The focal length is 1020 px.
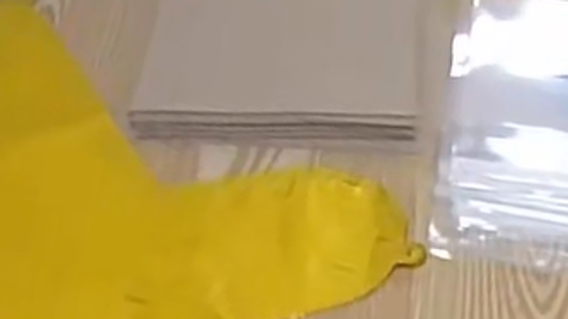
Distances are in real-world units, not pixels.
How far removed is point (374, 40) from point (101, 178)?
8.84 inches

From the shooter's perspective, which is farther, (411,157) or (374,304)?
(411,157)

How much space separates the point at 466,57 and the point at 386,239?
0.18 metres

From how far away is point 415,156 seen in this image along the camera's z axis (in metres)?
0.67

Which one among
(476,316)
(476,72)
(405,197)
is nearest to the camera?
(476,316)

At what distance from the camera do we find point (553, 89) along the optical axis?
714mm

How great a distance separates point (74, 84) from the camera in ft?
2.42

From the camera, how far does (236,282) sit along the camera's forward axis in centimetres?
60.9

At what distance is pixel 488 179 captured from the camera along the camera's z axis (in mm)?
657

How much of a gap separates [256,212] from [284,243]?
32 mm

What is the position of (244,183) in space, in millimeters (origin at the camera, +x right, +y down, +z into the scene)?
(-25, 15, 669)

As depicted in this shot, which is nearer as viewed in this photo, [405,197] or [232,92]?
[405,197]

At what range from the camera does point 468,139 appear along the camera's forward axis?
0.68 m

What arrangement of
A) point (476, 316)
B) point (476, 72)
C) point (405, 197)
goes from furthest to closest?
point (476, 72)
point (405, 197)
point (476, 316)

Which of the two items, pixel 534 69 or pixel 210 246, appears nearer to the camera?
pixel 210 246

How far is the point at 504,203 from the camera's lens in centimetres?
64.4

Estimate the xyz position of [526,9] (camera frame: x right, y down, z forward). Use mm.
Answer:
(186, -115, 775)

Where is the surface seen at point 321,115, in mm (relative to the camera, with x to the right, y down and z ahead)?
(26, -31, 709)

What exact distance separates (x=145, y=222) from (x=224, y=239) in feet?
0.17

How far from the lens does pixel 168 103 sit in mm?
721

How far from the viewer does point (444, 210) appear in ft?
2.10

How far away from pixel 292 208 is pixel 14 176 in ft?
0.60

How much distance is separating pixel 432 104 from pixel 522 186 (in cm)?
8.9
